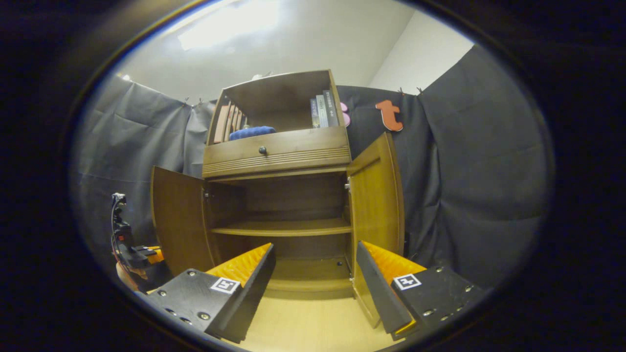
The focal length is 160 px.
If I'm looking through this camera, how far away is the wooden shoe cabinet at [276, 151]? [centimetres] 49.0 cm.
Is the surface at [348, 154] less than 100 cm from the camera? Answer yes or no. Yes.
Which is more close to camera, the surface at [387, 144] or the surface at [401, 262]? It's the surface at [401, 262].
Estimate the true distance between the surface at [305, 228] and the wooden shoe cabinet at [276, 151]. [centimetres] The distance is about 32.3 cm.
